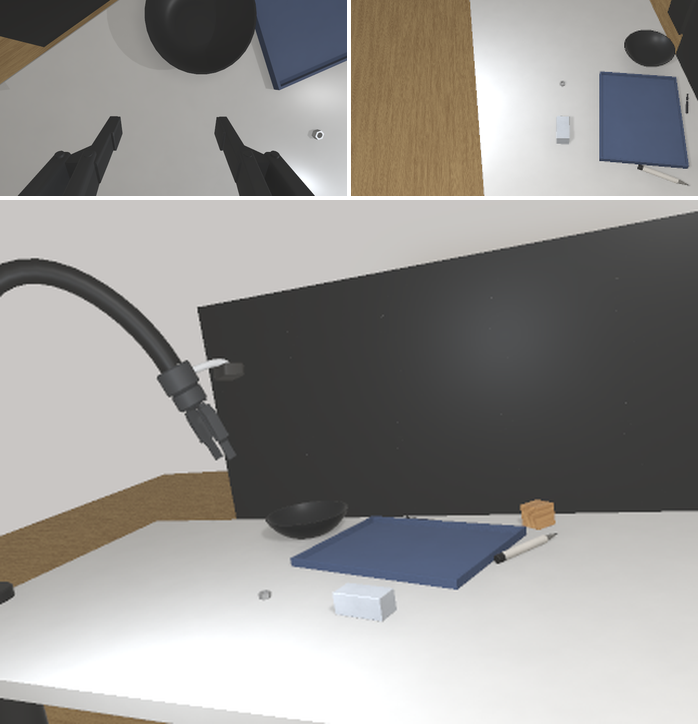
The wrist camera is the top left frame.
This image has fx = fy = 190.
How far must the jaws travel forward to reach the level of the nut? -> 16 centimetres.
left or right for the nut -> Right.
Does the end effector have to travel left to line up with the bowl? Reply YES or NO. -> NO.
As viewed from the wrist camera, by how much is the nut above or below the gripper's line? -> Down: 14 centimetres.
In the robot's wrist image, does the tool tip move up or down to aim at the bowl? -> Up.
